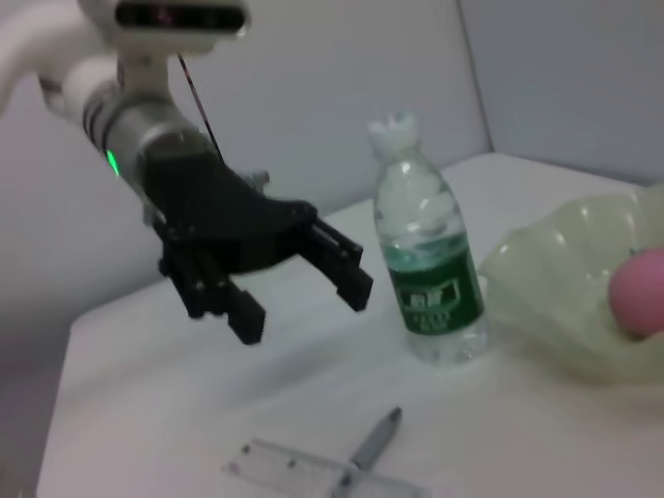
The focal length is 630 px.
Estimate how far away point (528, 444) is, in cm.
35.5
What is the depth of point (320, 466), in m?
0.390
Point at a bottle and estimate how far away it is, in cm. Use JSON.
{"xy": [431, 274], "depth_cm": 41.3}
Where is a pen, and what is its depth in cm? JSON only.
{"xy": [368, 447], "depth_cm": 38.2}
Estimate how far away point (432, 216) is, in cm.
40.6
